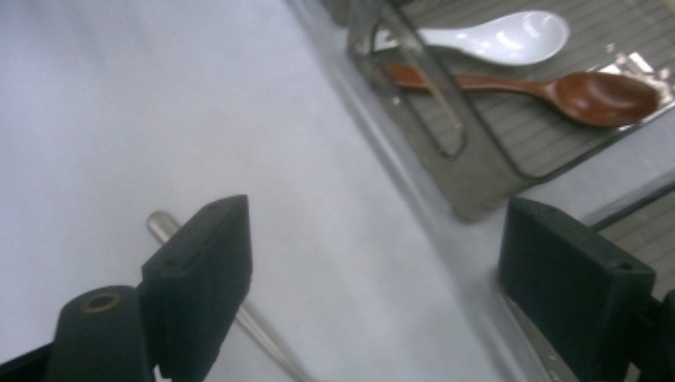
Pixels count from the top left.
Q: Checking: how far is pixel [126, 76] from my camera right now?
A) 250 mm B) 431 mm
A: A
Q: Pixel [435, 353] vs pixel [430, 178]: is the first one farther from the camera?
A) No B) Yes
A: A
Q: Could you check if pixel [481, 236] is closer to the camera than 500 mm?
A) Yes B) No
A: A
Q: How far does pixel [456, 303] sit from pixel [430, 178]?
A) 329 mm B) 37 mm C) 158 mm D) 76 mm
A: D
Q: What's the distance from my viewpoint to pixel [447, 277]?
A) 214 mm B) 346 mm
A: A
